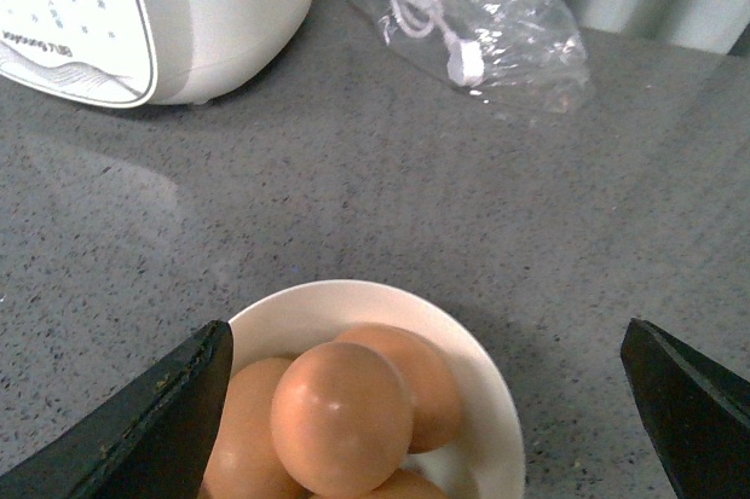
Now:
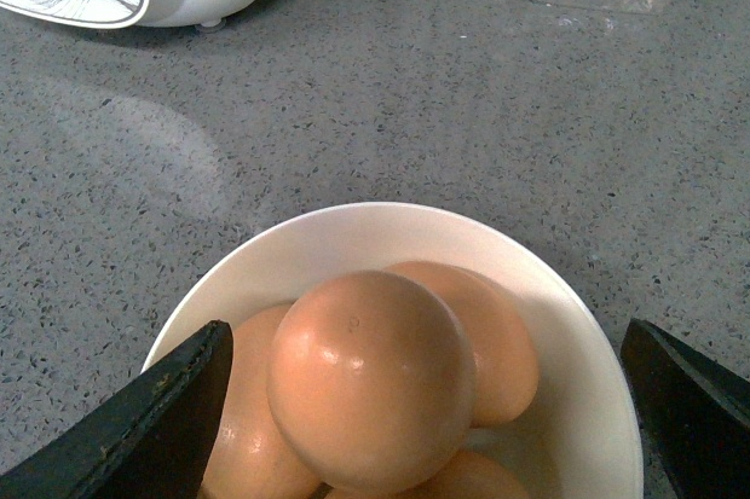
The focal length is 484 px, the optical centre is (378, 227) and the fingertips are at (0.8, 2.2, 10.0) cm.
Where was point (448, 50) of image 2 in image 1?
[402, 137]
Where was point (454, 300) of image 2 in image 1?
[399, 358]
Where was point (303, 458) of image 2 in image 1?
[292, 471]
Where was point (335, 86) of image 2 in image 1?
[308, 165]
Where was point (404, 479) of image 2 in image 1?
[362, 486]
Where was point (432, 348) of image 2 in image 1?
[383, 397]
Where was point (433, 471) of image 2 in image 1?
[381, 482]
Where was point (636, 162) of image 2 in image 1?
[547, 241]
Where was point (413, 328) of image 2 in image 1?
[371, 384]
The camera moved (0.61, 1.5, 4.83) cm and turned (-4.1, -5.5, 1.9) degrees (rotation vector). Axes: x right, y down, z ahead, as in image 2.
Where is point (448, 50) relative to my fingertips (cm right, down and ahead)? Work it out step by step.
Match in image 1: (402, 137)
Lens distortion: small
Corrected for the turn = (402, 137) rotated by (4.1, 5.5, -1.9) degrees = (446, 98)
Shift in y = 98 - 50 = 48 px
Pixels from centre = 98 - 227 = -129 px
Depth = (focal length * move down - pixels from centre * move ahead) / shift = (484 * 1.5 - (-129) * 4.83) / 48 = (726 - (-623.07)) / 48 = 1349.07 / 48 = 28.1 cm
Right of the camera = (x - centre x) * depth / focal length = (448 - 378) * 28.1 / 484 = 4.1 cm
Down from the camera = (y - centre y) * depth / focal length = (50 - 227) * 28.1 / 484 = -10.3 cm
Offset = (right, down, depth) - fingertips = (4.1, -10.3, 28.1) - (0.8, 2.2, 10.0) = (3.3, -12.5, 18.1) cm
Would closing now pinch that exact spot? no
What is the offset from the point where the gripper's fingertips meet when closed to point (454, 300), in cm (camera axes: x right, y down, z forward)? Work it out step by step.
Match in image 1: (399, 358)
Lens distortion: small
Corrected for the turn = (399, 358) rotated by (4.1, 5.5, -1.9) degrees = (449, 321)
Shift in y = 321 - 300 = 21 px
Pixels from centre = 321 - 227 = 94 px
Depth = (focal length * move down - pixels from centre * move ahead) / shift = (484 * 1.5 - 94 * 4.83) / 21 = (726 - 454.02) / 21 = 271.98 / 21 = 13.0 cm
Right of the camera = (x - centre x) * depth / focal length = (454 - 378) * 13.0 / 484 = 2.0 cm
Down from the camera = (y - centre y) * depth / focal length = (300 - 227) * 13.0 / 484 = 2.0 cm
Offset = (right, down, depth) - fingertips = (2.0, 2.0, 13.0) - (0.8, 2.2, 10.0) = (1.2, -0.2, 3.0) cm
Would closing now pinch that exact spot? no
